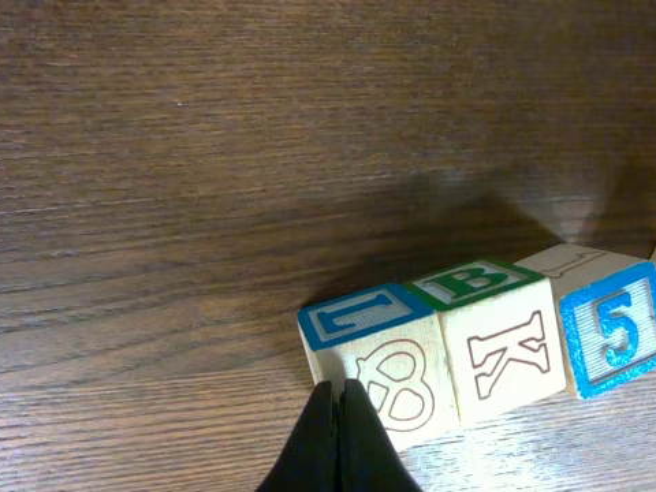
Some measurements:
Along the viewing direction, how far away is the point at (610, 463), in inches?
Roughly 6 inches.
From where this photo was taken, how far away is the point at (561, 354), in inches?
The depth is 4 inches.
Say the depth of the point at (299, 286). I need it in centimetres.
The camera is 13 centimetres from the point at (299, 286).
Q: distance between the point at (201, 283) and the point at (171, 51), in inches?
Approximately 2 inches.
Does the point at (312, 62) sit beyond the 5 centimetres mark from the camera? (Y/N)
Y
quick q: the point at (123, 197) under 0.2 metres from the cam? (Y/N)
Y
